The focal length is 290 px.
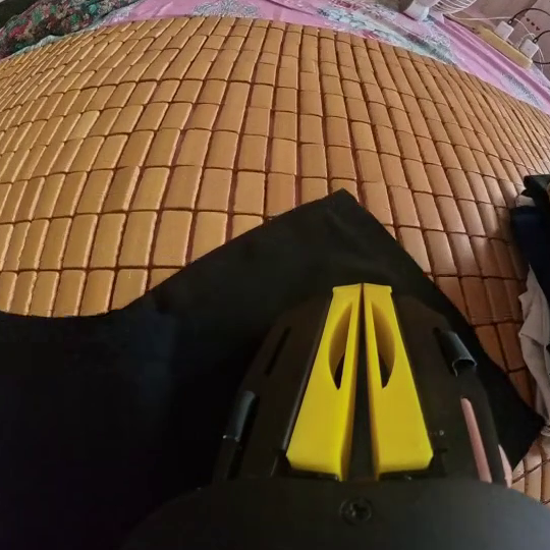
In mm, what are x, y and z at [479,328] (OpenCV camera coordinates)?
(141, 38, 162)

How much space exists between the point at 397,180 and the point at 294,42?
0.255 metres

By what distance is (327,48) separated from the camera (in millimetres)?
305

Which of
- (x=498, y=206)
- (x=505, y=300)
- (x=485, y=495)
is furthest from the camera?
(x=498, y=206)

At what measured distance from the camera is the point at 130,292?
0.549ft

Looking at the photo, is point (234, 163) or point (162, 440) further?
point (234, 163)

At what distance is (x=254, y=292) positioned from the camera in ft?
0.540

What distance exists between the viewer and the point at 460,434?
1.98 inches

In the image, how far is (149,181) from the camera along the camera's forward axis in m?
0.199

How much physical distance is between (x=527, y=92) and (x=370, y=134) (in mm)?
552

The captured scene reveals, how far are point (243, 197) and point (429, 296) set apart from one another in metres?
0.143

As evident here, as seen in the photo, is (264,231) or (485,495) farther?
(264,231)

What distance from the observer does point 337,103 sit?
0.815 feet

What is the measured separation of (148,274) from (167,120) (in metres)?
0.141

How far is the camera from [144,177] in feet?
0.659

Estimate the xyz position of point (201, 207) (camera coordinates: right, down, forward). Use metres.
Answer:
(-0.051, -0.045, 0.192)

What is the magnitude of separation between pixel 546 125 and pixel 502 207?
0.370m

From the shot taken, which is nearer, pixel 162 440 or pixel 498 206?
pixel 162 440

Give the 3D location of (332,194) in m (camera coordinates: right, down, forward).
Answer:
(0.039, -0.059, 0.199)

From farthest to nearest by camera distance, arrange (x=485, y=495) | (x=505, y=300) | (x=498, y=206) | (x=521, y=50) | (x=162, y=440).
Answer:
(x=521, y=50), (x=498, y=206), (x=505, y=300), (x=162, y=440), (x=485, y=495)

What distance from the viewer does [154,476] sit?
121mm

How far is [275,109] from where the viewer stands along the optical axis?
0.240 metres

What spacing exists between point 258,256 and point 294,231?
2.9cm
